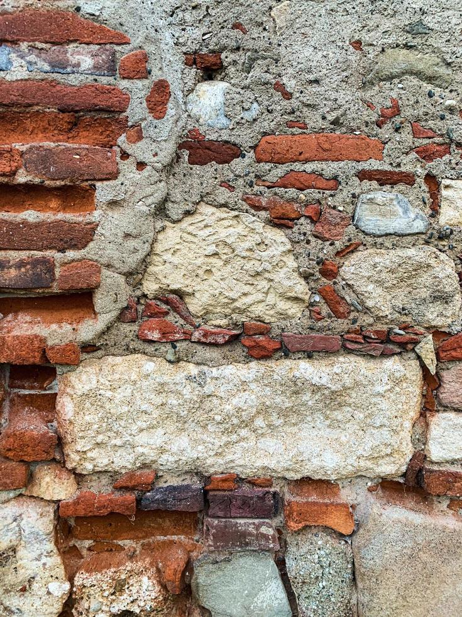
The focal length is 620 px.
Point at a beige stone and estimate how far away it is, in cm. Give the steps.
Location: (240, 415)
Edge pixels: (59, 415), (416, 415)
Size in pixels = 416 - 59 = 357 px
Real size ≈ 60.8 cm
Depth = focal length * real size / size in pixels = 620 * 60.8 / 357 = 105.6 cm
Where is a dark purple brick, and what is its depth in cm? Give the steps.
Location: (239, 534)
Edge pixels: (203, 532), (277, 536)
Size in pixels = sqrt((277 - 203)^2 + (536 - 532)^2) = 74 px
Real size ≈ 12.5 cm
Depth = focal length * real size / size in pixels = 620 * 12.5 / 74 = 104.7 cm
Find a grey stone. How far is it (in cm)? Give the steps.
Location: (388, 215)
Edge pixels: (356, 209), (427, 222)
Size in pixels = sqrt((427 - 356)^2 + (222 - 209)^2) = 72 px
Real size ≈ 12.3 cm
Depth = focal length * real size / size in pixels = 620 * 12.3 / 72 = 105.9 cm
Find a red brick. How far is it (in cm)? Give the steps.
Location: (317, 148)
Edge pixels: (255, 149), (382, 147)
Size in pixels = sqrt((382 - 255)^2 + (149 - 147)^2) = 127 px
Real size ≈ 21.3 cm
Depth = focal length * real size / size in pixels = 620 * 21.3 / 127 = 104.0 cm
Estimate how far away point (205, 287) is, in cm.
104.7
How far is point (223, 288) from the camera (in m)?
1.047
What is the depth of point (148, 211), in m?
1.019
